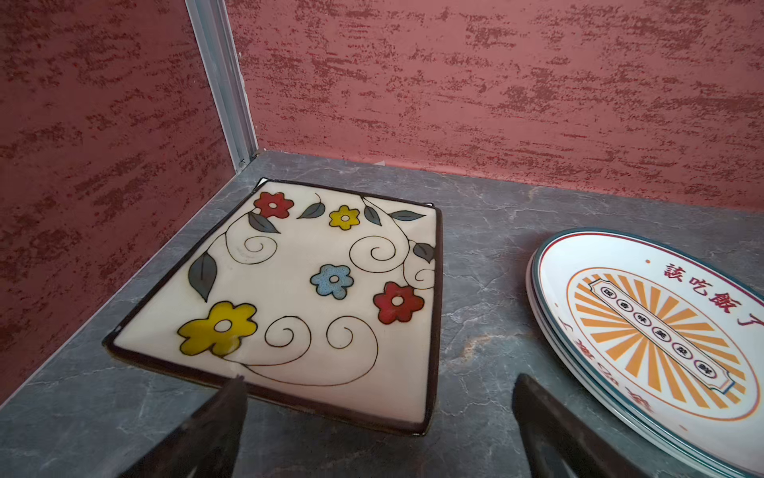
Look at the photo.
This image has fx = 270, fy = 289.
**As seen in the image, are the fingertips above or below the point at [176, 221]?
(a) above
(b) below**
(b) below

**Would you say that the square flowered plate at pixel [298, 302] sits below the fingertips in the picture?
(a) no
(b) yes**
(a) no

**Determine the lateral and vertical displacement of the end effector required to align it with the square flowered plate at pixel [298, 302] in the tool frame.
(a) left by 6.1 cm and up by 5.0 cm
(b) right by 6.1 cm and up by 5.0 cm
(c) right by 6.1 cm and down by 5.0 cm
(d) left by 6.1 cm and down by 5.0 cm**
(d) left by 6.1 cm and down by 5.0 cm

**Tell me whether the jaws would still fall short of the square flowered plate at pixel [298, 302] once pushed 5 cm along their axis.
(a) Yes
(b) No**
(a) Yes

